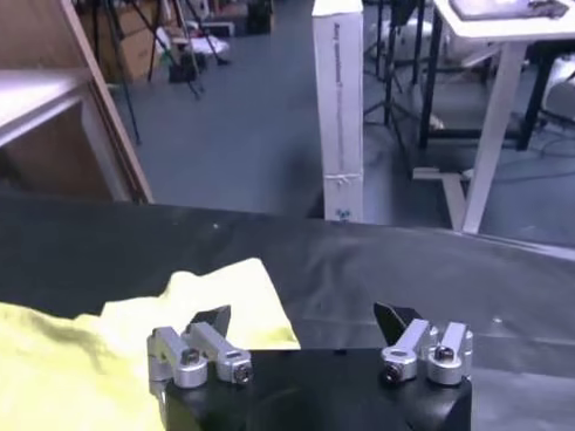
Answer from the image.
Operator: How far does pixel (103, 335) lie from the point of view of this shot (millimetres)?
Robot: Maybe 308 millimetres.
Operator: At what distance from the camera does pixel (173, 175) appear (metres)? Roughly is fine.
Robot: That's 2.14 metres.
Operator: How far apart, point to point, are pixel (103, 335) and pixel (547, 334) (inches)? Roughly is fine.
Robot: That's roughly 14 inches.
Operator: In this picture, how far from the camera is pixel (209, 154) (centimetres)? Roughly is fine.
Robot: The depth is 230 centimetres.
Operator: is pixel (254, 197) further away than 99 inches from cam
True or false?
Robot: false
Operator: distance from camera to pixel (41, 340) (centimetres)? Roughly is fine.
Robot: Its depth is about 32 centimetres.
